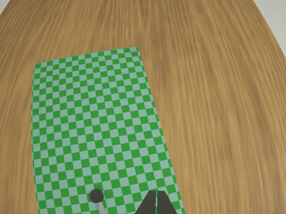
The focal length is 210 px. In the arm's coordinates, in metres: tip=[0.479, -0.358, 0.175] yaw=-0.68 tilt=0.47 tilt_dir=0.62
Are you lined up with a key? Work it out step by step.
Key: pixel (98, 200)
Going straight down, the gripper lands at: (142, 201)
Gap right in the picture ≈ -0.064 m
Gap up in the picture ≈ -0.003 m
Picture right, in the arm's axes = (cos(yaw), sin(yaw)) = (cos(-0.68), sin(-0.68)) = (0.778, -0.629)
Picture up, in the arm's axes = (-sin(yaw), cos(yaw)) = (0.629, 0.778)
Move = gap right × picture right + gap up × picture up = -0.064 × (0.778, -0.629) + (-0.003) × (0.629, 0.778) = (-0.052, 0.038) m
Goal = tip + move = (0.479, -0.358) + (-0.052, 0.038) = (0.427, -0.320) m
Distance to move = √((-0.052)² + 0.038²) = 0.064 m
Lined up (within 0.02 m)? 0.064 ≥ 0.02, so no
